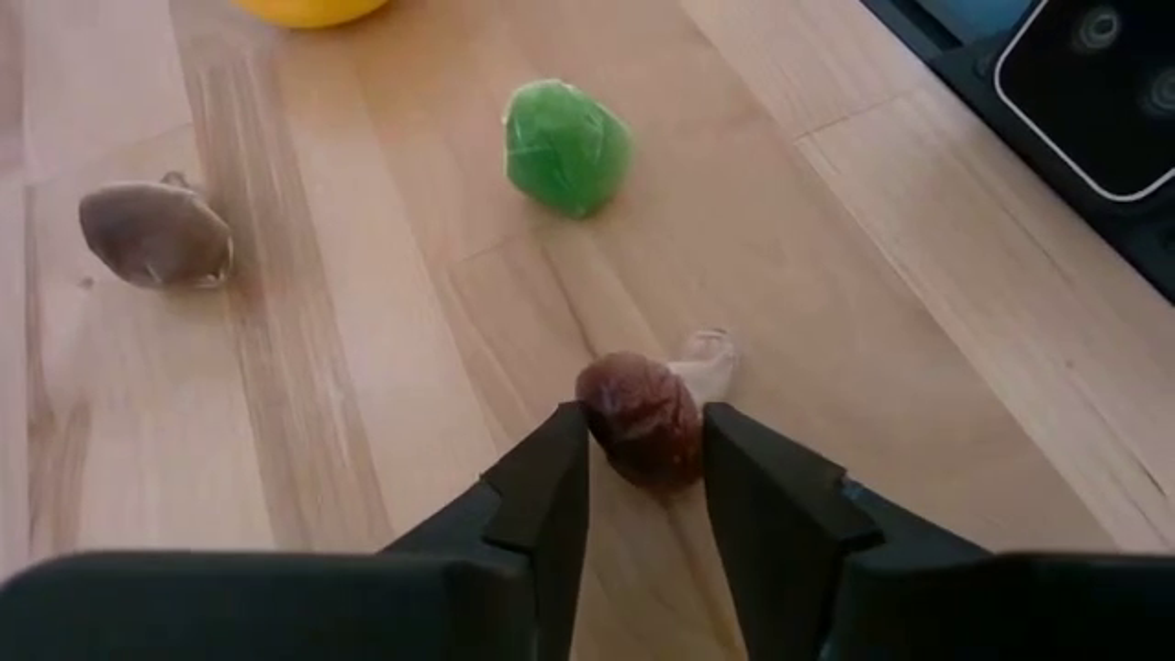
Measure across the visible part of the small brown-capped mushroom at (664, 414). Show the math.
Physical span ≈ 2.4 cm
Opposite edges: (651, 358), (681, 487)
Span in the image = √((681 − 651)² + (487 − 358)²) = 132 px
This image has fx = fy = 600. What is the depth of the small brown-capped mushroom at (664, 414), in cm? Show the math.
Distance from the camera = focal length × physical span / span in the image = 600 × 2.4 / 132 = 10.9 cm
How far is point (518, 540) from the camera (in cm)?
6.2
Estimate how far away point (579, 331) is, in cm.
13.0
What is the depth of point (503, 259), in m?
0.140
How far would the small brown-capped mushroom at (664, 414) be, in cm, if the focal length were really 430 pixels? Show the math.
Distance from the camera = focal length × physical span / span in the image = 430 × 2.4 / 132 = 7.8 cm
